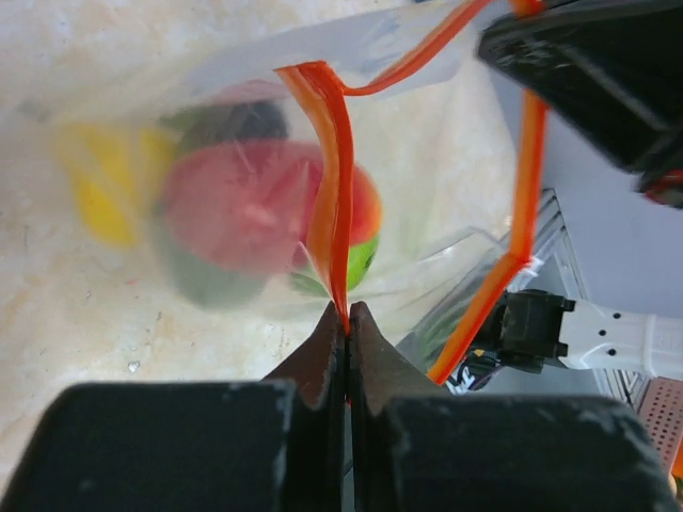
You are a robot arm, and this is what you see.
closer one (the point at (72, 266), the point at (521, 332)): the point at (72, 266)
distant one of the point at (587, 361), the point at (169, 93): the point at (587, 361)
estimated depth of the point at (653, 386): 79.6 cm
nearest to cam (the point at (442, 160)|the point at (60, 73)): the point at (60, 73)
